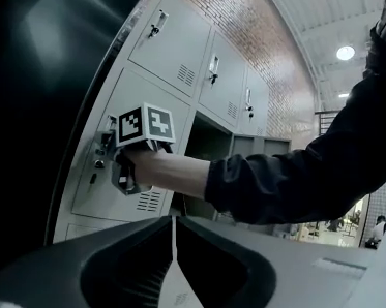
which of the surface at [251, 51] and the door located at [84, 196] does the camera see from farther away The surface at [251, 51]
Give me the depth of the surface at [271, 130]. 2.04 metres
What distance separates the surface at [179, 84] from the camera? 0.50 metres
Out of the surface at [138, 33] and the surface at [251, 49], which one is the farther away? The surface at [251, 49]
